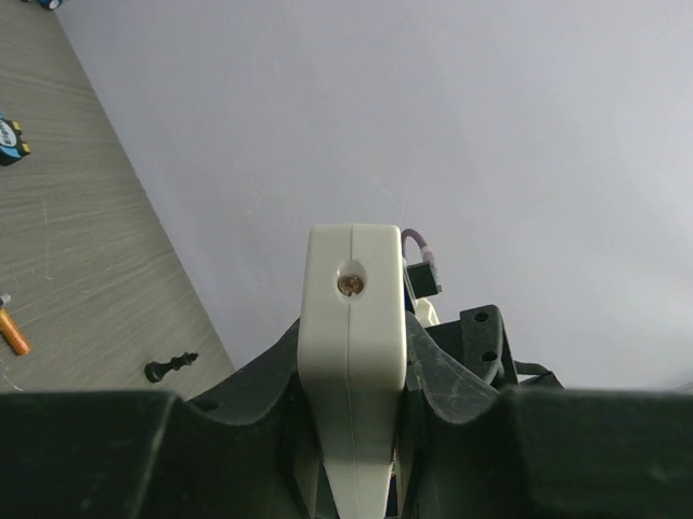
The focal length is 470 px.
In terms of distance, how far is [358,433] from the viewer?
0.325ft

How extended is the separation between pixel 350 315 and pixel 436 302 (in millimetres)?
729

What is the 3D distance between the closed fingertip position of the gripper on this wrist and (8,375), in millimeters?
387

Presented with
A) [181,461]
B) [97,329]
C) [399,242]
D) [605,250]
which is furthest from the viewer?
[605,250]

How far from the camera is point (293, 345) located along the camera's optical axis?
10.7 cm

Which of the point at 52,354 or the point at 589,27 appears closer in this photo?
the point at 52,354

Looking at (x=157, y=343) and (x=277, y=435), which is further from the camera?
(x=157, y=343)

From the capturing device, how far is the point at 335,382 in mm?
85

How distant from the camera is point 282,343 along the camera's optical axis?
0.11 metres

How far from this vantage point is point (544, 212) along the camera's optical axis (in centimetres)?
76.0

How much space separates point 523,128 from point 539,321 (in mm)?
329

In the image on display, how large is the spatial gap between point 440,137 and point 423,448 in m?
0.72

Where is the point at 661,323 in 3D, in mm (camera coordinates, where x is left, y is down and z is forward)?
(-551, 113, 792)

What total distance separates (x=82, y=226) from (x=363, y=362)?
0.59 metres

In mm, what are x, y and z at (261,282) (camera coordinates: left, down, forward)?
(142, 39, 795)

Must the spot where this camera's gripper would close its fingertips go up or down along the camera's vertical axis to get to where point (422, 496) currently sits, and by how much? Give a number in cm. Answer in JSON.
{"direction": "down", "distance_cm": 1.9}

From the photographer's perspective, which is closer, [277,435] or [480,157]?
[277,435]

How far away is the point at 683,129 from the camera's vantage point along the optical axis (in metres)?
0.72

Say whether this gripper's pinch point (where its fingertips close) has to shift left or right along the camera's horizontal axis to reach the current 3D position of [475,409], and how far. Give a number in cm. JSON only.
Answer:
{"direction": "right", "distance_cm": 1.8}

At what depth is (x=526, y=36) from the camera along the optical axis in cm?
70.4

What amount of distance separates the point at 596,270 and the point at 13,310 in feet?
2.64

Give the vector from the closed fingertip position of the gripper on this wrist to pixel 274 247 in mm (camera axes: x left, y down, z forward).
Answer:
(121, -39, 633)

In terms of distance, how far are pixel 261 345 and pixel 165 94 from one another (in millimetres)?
437

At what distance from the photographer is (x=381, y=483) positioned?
12.0cm

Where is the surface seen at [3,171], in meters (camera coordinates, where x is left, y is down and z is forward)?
(0.348, -0.090, 0.484)

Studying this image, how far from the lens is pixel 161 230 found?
29.74 inches

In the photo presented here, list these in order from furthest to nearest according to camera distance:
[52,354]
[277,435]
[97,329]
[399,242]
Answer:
[97,329] → [52,354] → [399,242] → [277,435]
